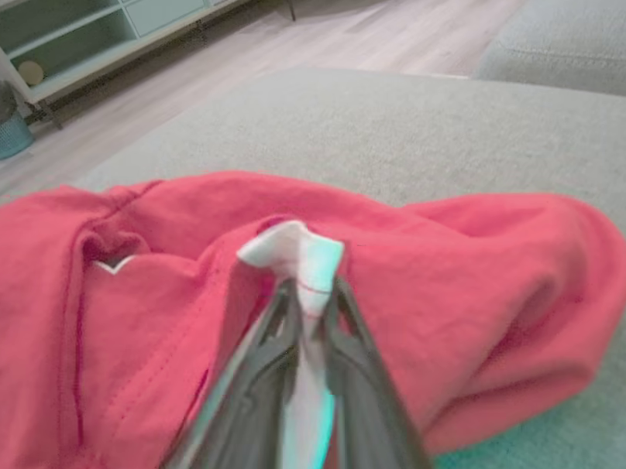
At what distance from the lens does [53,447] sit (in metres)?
0.08

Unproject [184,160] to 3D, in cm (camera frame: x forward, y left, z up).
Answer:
(32.9, 11.0, 6.3)

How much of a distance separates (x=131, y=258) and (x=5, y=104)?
197.3 centimetres

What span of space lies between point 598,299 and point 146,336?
0.429ft

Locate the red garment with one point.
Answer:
[5,313]

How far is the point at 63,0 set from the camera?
1.73 metres

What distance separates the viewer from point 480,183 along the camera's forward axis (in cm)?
20.6

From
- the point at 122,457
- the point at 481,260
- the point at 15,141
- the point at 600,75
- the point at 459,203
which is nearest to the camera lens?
the point at 122,457

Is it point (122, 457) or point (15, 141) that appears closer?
point (122, 457)

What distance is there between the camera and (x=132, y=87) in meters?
1.97

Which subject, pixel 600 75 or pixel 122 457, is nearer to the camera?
pixel 122 457

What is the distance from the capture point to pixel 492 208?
13.6cm

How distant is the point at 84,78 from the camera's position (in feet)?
5.90

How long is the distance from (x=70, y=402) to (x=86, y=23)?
2174 mm

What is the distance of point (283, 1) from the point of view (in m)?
2.50

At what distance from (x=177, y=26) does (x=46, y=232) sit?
220.8 centimetres

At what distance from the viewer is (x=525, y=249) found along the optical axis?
0.354ft

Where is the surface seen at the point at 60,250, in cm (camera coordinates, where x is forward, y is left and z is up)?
(10.2, 6.9, -0.4)
